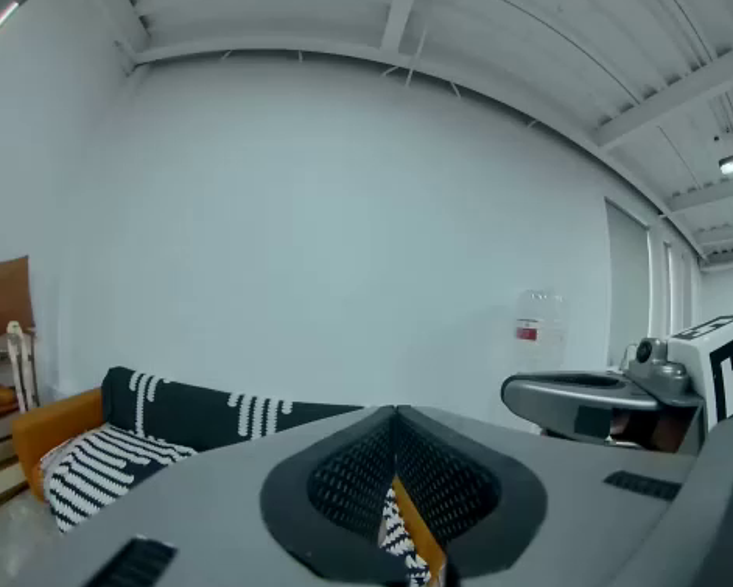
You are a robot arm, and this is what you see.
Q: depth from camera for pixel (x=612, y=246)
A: Looks like 157 cm.
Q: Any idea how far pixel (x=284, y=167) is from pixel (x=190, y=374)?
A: Roughly 125 cm in a straight line.
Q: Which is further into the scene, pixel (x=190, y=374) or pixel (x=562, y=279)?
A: pixel (x=562, y=279)
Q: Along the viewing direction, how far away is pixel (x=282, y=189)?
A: Pixel (x=282, y=189) sits about 123 cm away.
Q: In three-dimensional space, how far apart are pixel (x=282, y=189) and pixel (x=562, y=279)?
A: Just about 203 cm.
